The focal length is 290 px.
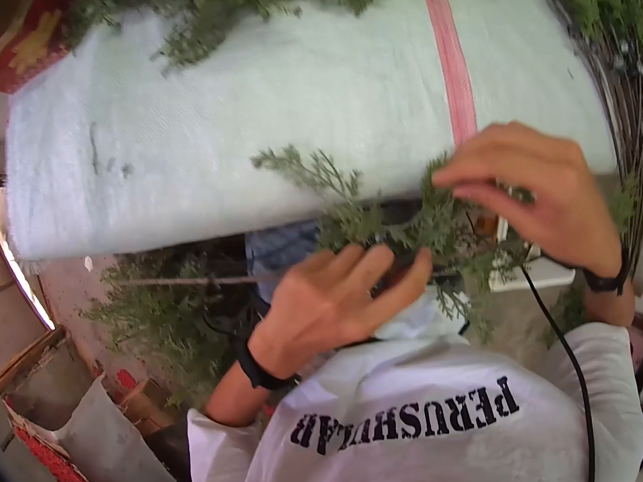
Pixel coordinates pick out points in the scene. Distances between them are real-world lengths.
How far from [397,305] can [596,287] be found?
0.187m

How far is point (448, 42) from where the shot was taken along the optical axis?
20.9cm

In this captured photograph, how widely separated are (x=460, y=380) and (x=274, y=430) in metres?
0.207

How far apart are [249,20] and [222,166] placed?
140mm

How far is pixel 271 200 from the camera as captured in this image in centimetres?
24.4

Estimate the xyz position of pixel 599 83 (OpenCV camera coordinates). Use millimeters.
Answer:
(385, -221, 207)

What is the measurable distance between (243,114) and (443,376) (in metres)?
0.329

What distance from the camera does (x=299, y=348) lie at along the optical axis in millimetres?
236

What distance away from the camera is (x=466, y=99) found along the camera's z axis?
22.2cm

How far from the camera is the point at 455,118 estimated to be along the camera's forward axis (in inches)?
8.92

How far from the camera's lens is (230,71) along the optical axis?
20.9 cm

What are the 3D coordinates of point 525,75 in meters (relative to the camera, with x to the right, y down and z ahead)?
(0.219, -0.183, 0.215)

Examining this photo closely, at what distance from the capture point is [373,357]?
1.080 feet

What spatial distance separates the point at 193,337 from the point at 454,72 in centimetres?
76.8

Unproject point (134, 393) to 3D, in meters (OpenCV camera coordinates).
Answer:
(-0.911, 0.727, 0.999)

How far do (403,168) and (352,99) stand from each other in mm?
75

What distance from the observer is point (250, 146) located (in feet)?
0.736

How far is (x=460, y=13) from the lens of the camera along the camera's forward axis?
20.1 centimetres
